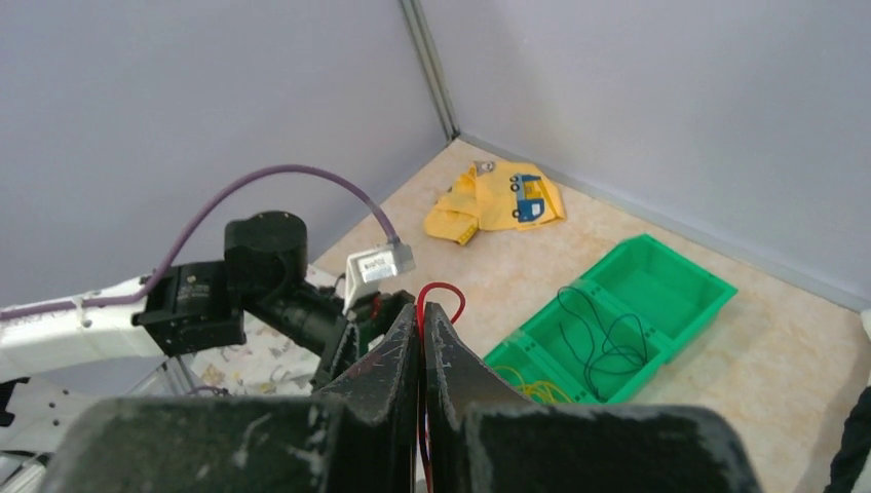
What distance is the yellow cloth near column 500, row 197 from the camera at (centimetres)? No need to be exact. Say it as you would aloud. eighty-five centimetres
How much distance separates the camera from the green tray near column 645, row 300 (centimetres)? No need to be exact. Say it as you would aloud. sixty-seven centimetres
How long is the yellow cloth near column 500, row 197 in reality (centimetres)? No need to be exact. Say it as you would aloud. twenty-four centimetres
